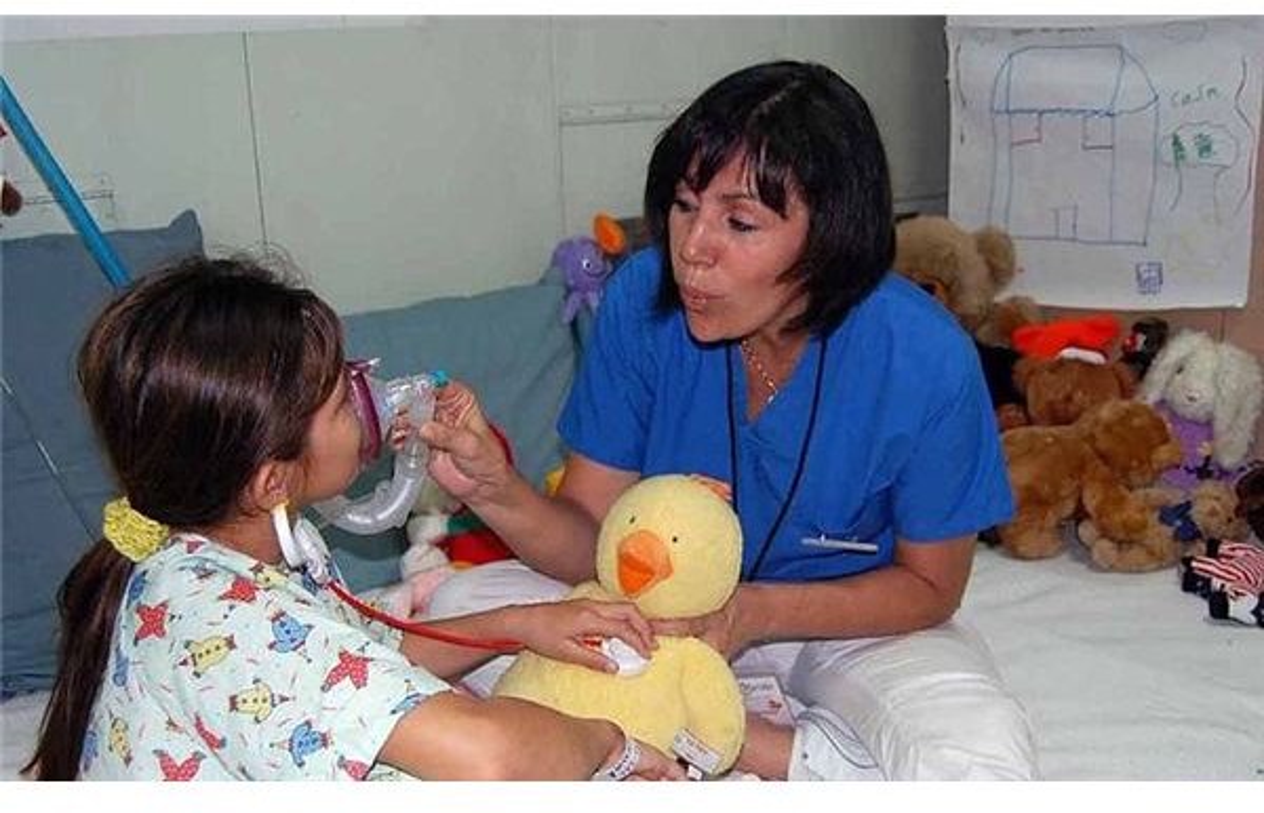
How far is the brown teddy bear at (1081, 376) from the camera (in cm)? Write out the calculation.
Edges: (1012, 376), (1135, 376)
True size ≈ 18.6 cm
Size in pixels = 1135 - 1012 = 123 px
Focal length ≈ 1400 px
Distance = focal length × true size / size in pixels = 1400 × 18.6 / 123 = 211.7 cm
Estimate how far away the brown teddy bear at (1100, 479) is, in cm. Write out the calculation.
Edges: (1005, 455), (1182, 455)
True size ≈ 25.1 cm
Size in pixels = 1182 - 1005 = 177 px
Distance = focal length × true size / size in pixels = 1400 × 25.1 / 177 = 198.5 cm
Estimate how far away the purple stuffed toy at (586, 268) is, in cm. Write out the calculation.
Edges: (622, 219), (563, 321)
True size ≈ 17.5 cm
Size in pixels = √((622 - 563)² + (321 - 219)²) = 118 px
Distance = focal length × true size / size in pixels = 1400 × 17.5 / 118 = 207.6 cm
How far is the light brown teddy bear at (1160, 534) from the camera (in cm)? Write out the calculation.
Edges: (1082, 549), (1238, 501)
True size ≈ 22.7 cm
Size in pixels = √((1238 - 1082)² + (549 - 501)²) = 163 px
Distance = focal length × true size / size in pixels = 1400 × 22.7 / 163 = 195.0 cm
